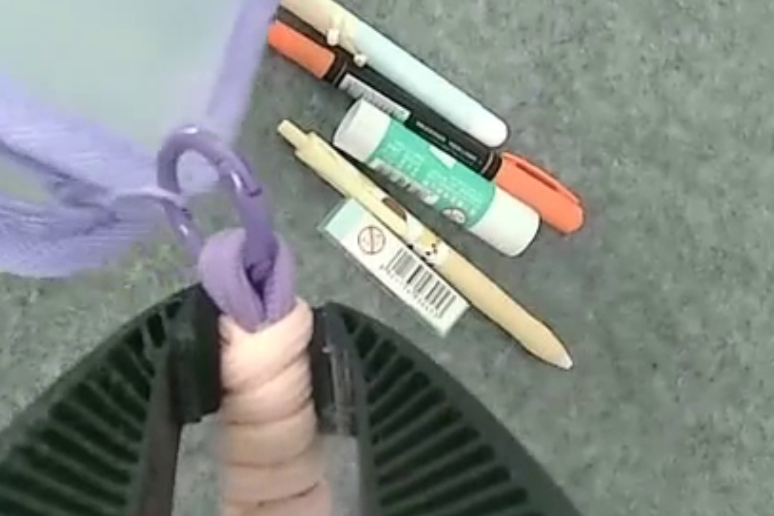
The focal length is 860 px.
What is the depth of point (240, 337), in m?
0.117
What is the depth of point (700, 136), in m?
0.358
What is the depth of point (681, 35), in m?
0.359
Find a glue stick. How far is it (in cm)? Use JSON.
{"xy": [436, 181], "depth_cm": 30.8}
